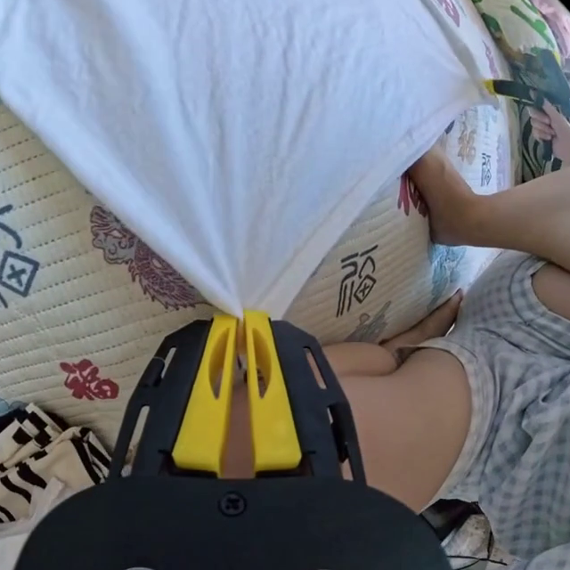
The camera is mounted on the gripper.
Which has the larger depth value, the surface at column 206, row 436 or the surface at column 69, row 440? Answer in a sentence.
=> The surface at column 69, row 440 is more distant.
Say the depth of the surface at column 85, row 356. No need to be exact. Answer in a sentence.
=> The camera is 13 centimetres from the surface at column 85, row 356.
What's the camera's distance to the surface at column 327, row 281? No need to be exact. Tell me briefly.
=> Depth: 24 centimetres.
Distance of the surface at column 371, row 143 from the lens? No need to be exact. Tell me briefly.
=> Looks like 22 centimetres.
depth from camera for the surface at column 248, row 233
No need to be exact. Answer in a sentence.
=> It's 17 centimetres away.
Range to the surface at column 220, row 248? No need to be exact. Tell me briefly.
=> 16 centimetres or so.
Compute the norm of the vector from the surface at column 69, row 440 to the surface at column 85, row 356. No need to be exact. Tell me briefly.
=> Best guess: 8 centimetres.
